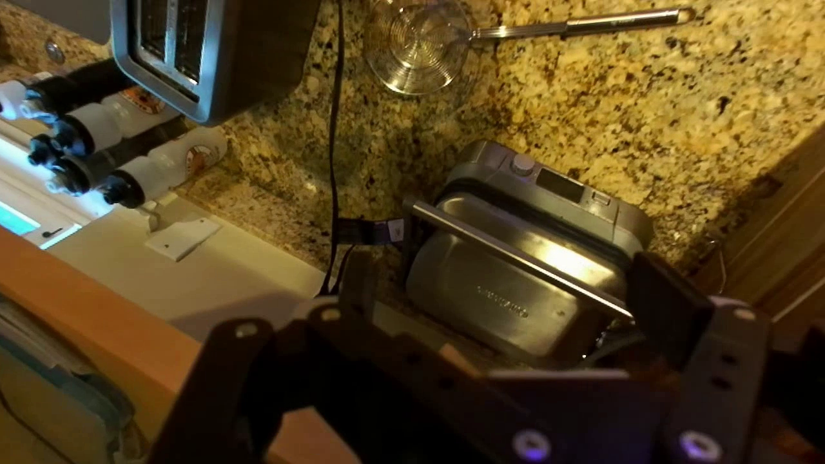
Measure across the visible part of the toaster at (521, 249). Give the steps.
Real size ~ 27.7 cm
Endpoints: (478, 340), (558, 172)
Size in pixels = sqrt((558 - 478)**2 + (340 - 172)**2) = 186 px
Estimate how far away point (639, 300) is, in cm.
15.4
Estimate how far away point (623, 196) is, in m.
0.68
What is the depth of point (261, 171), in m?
0.95
